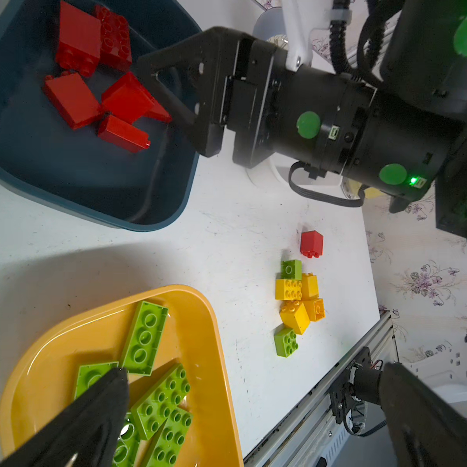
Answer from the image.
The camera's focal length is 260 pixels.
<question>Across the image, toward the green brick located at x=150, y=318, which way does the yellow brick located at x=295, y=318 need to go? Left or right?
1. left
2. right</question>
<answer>1</answer>
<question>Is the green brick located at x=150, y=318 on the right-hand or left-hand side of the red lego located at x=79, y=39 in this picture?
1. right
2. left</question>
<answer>1</answer>
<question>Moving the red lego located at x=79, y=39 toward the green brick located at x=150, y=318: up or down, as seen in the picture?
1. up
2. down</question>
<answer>2</answer>
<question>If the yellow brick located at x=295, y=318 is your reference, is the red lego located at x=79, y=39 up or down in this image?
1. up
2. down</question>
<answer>1</answer>
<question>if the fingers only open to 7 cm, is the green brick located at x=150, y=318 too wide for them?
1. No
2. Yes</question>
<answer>1</answer>
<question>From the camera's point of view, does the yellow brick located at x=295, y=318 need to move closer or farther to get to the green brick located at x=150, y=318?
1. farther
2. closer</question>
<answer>2</answer>
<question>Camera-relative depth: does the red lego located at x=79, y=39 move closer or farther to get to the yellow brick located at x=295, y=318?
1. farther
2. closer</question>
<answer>1</answer>
